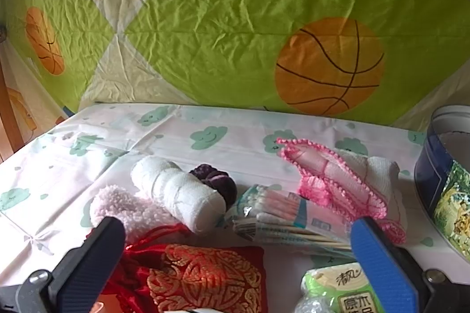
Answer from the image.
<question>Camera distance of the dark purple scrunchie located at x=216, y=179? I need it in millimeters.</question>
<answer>From where the picture was taken, the dark purple scrunchie located at x=216, y=179 is about 229 millimeters away.</answer>
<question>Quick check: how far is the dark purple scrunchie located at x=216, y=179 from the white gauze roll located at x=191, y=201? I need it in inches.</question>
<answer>From the dark purple scrunchie located at x=216, y=179 to the white gauze roll located at x=191, y=201 it is 2.2 inches.</answer>
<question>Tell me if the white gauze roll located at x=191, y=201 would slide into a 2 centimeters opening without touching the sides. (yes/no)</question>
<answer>No.</answer>
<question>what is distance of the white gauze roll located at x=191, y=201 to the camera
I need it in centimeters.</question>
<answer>The white gauze roll located at x=191, y=201 is at a depth of 17.5 centimeters.</answer>
